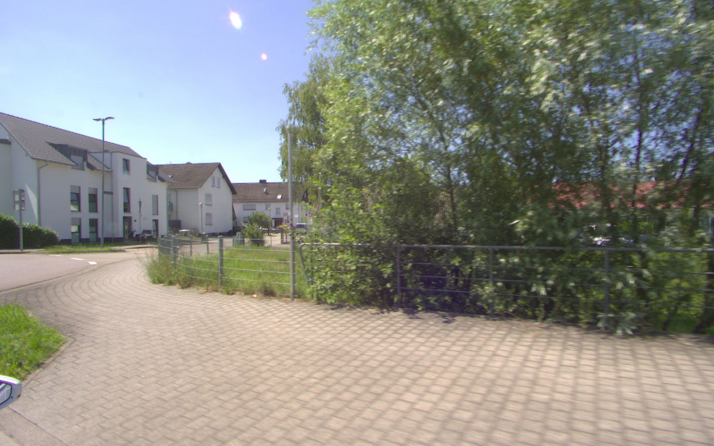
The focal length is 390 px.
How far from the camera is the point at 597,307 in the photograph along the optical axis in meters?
5.32

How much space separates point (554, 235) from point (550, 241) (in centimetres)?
62

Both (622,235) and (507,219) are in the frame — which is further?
(507,219)

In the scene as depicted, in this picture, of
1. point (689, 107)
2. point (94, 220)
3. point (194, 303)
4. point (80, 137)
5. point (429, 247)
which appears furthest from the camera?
point (80, 137)

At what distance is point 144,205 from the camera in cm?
4188

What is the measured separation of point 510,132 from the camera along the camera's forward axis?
5.18m

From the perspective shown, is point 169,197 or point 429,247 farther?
point 169,197

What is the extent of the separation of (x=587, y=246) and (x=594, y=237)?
0.19 metres

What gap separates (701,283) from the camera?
4.68m

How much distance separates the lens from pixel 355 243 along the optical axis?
6336mm

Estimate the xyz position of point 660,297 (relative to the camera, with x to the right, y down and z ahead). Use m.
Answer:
(3.82, 0.91, 4.78)

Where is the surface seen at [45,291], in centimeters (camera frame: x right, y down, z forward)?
(-694, 147, 868)

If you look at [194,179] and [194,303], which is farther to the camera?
[194,179]

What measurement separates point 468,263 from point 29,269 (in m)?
14.6

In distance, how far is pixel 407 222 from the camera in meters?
6.29

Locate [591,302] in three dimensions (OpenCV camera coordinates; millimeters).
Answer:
(3488, 1139, 5657)

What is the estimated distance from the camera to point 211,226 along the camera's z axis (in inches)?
2306

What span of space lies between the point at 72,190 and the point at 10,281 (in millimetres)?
29758

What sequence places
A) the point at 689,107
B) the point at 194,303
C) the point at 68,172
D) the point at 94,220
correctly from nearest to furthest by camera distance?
the point at 689,107, the point at 194,303, the point at 68,172, the point at 94,220

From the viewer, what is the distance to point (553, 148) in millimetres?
6011

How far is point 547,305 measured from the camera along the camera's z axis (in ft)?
18.6

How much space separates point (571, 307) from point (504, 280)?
980mm

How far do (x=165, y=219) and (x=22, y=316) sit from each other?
46.0m
